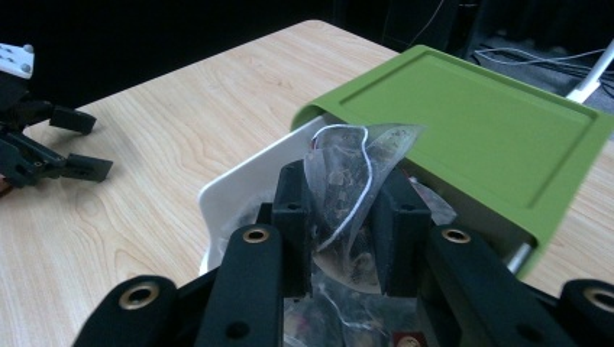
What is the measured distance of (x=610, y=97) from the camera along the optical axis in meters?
1.438

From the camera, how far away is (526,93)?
0.212 m

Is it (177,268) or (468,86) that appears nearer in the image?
(468,86)

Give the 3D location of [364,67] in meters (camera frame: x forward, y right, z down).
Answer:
(0.483, 0.089, -0.163)

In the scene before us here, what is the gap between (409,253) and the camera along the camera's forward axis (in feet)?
0.242

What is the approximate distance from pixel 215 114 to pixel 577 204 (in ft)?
1.324

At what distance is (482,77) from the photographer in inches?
8.89

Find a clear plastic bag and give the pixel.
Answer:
(348, 174)

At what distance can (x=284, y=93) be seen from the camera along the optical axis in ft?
1.421

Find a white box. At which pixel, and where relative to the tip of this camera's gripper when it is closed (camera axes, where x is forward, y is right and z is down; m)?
(239, 180), offset (0.072, -0.048, -0.003)

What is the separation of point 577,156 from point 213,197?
7.68 inches

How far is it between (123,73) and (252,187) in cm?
81.3

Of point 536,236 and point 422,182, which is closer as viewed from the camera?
point 536,236

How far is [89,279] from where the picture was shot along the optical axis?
253 mm

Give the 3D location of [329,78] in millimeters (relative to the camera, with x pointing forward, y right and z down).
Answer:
(458, 33, -138)

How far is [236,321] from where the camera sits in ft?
0.156

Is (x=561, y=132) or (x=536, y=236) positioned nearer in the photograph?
(x=536, y=236)

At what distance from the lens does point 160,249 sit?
271 mm

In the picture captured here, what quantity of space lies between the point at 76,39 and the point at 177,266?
2.360ft
